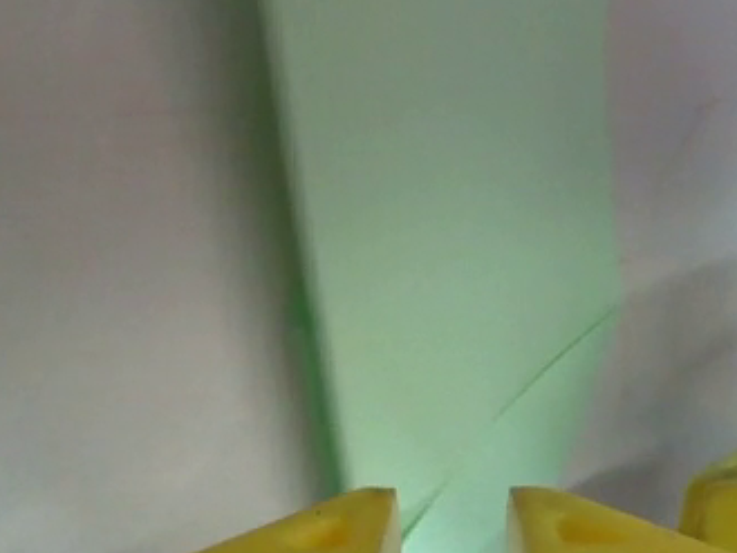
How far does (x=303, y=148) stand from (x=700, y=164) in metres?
0.136

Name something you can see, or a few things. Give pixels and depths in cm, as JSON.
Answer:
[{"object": "paper", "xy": [437, 209], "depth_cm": 16.7}]

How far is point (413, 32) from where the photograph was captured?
15.4cm

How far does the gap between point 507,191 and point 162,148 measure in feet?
0.258

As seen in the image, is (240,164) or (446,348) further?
(446,348)

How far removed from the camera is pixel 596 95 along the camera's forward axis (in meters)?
0.195

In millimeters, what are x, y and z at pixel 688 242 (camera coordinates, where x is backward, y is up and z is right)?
(-236, 9, 88)

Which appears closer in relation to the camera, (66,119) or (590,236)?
(66,119)

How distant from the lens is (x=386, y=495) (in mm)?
90

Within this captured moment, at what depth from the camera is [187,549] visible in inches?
5.65

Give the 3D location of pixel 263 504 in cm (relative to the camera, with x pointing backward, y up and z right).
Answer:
(-15.2, -3.8, -1.7)

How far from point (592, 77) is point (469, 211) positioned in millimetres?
48

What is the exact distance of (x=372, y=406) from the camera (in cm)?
16.5

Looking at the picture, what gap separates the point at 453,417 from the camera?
181 millimetres

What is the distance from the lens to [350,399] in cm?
16.1

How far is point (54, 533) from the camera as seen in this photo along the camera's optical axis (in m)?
0.128

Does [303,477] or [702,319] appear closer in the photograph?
[303,477]
